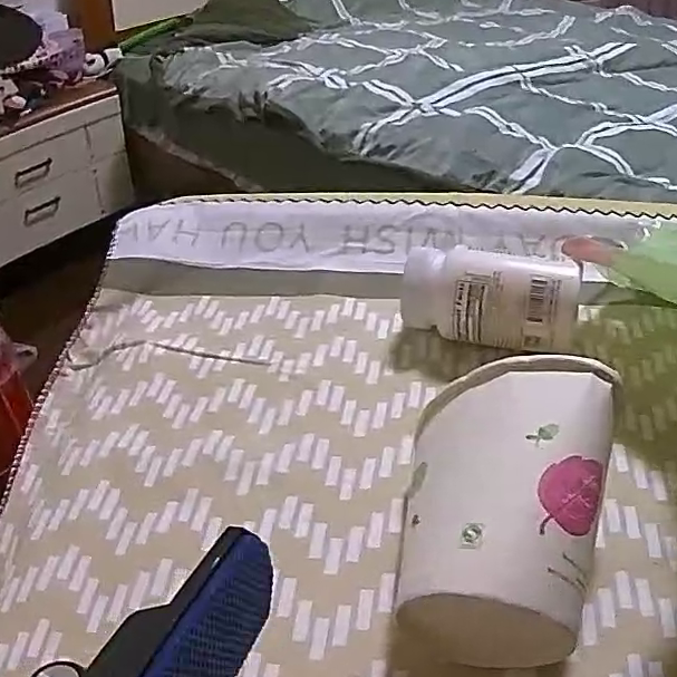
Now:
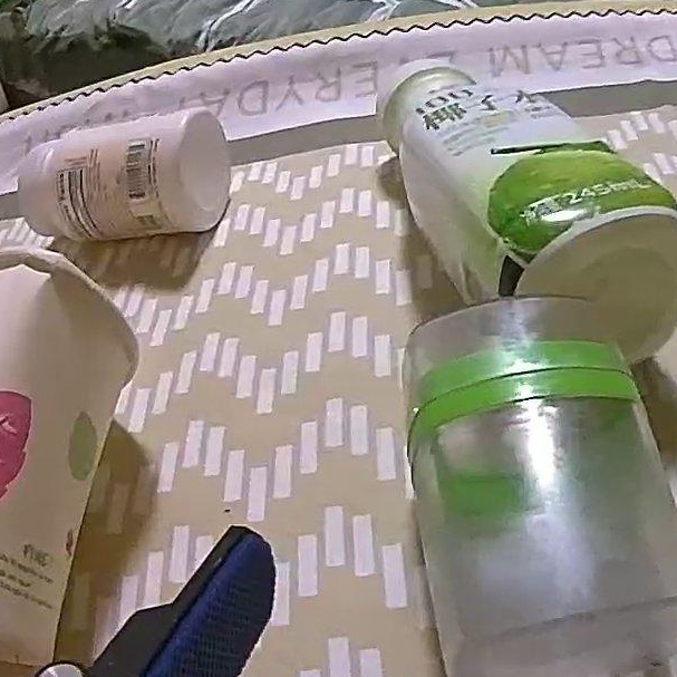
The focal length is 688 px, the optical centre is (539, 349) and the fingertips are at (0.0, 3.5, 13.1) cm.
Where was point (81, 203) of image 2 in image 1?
[477, 313]
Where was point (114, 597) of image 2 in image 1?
[582, 617]
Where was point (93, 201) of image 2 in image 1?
[489, 314]
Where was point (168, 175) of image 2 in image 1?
[565, 312]
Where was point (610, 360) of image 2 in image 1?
out of view
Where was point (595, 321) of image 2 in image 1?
out of view
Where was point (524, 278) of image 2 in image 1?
out of view
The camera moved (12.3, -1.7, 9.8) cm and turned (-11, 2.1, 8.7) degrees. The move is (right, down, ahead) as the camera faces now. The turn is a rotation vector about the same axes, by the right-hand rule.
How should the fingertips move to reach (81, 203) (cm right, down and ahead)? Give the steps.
In image 1: (477, 313)
Lens distortion: too large to triangulate
Depth by eye ≈ 21.0 cm
Right of the camera ≈ -17.0 cm
Down from the camera ≈ -5.4 cm
From the fingertips = (right, down, depth) − fingertips = (-17.0, -5.4, 21.0) − (0.0, 3.5, 13.1) = (-17.0, -8.9, 7.9) cm
Between the fingers? no
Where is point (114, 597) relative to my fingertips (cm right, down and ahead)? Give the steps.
In image 1: (582, 617)
Lens distortion: too large to triangulate
Depth by eye ≈ 14.3 cm
Right of the camera ≈ -10.9 cm
Down from the camera ≈ 6.3 cm
From the fingertips = (right, down, depth) − fingertips = (-10.9, 6.3, 14.3) − (0.0, 3.5, 13.1) = (-10.9, 2.8, 1.2) cm
Between the fingers? no
